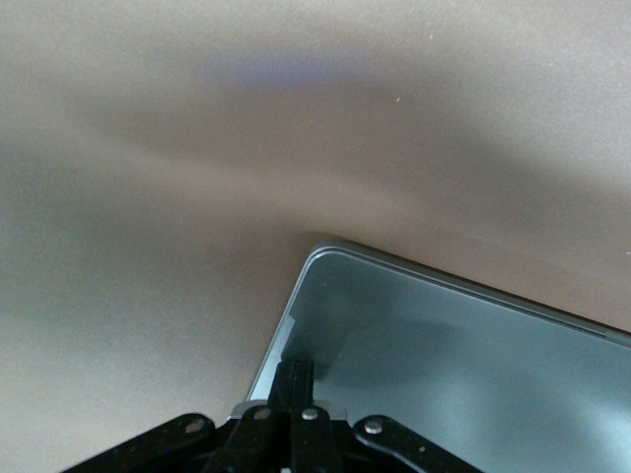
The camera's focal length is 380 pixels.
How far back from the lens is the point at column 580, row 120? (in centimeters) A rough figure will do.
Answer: ~12 centimeters.
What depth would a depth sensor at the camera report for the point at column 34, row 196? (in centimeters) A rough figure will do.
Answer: ~13 centimeters.
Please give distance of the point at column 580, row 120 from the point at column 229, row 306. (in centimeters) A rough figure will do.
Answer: ~14 centimeters.
